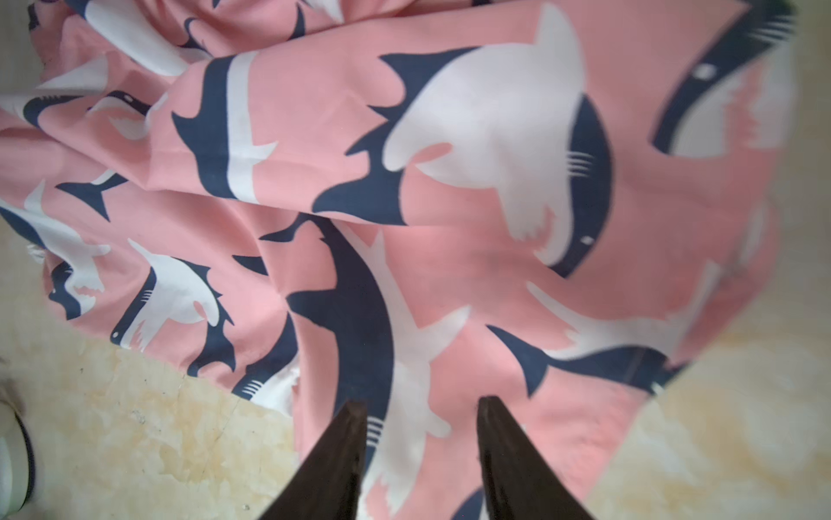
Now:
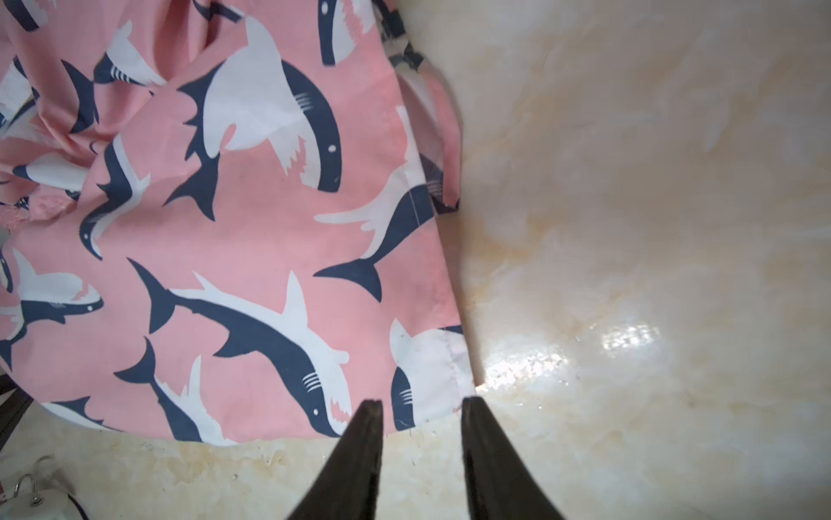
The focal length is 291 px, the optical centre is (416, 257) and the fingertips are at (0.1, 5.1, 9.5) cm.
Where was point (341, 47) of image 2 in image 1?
[695, 140]
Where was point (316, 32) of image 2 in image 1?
[664, 93]
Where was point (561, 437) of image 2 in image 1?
out of view
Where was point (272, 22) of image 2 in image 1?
[591, 32]
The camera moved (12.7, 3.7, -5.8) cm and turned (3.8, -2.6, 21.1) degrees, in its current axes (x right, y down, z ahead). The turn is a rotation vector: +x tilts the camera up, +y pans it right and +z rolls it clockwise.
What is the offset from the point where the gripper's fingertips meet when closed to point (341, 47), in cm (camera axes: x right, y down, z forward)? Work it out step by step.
Same point in image 1: (695, 140)
Lens distortion: small
Corrected for the turn = (695, 140) rotated by (-3.8, 2.6, -21.1) degrees = (652, 63)
Disparity in x = 652 - 341 = 311 px
Pixels from centre = 652 - 416 = 236 px
Depth = (focal length * move right - pixels from centre * move ahead) / disparity = (291 * 12.7 - 236 * (-5.8)) / 311 = (3695.7 - (-1368.8)) / 311 = 5064.5 / 311 = 16.3 cm
Right of the camera ~ -4.2 cm
Down from the camera ~ -10.9 cm
From the fingertips = (right, down, depth) - fingertips = (-4.2, -10.9, 16.3) - (0.1, 5.1, 9.5) = (-4.3, -16.0, 6.8) cm
Would closing now pinch that exact spot? no
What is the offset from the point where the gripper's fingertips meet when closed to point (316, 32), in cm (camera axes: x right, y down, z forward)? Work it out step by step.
Same point in image 1: (664, 93)
Lens distortion: small
Corrected for the turn = (664, 93) rotated by (-3.8, 2.6, -21.1) degrees = (603, 34)
Disparity in x = 603 - 316 = 287 px
Pixels from centre = 603 - 416 = 187 px
Depth = (focal length * move right - pixels from centre * move ahead) / disparity = (291 * 12.7 - 187 * (-5.8)) / 287 = (3695.7 - (-1084.6)) / 287 = 4780.3 / 287 = 16.7 cm
Right of the camera ~ -5.8 cm
Down from the camera ~ -12.0 cm
From the fingertips = (right, down, depth) - fingertips = (-5.8, -12.0, 16.7) - (0.1, 5.1, 9.5) = (-5.9, -17.1, 7.2) cm
Would closing now pinch that exact spot? no
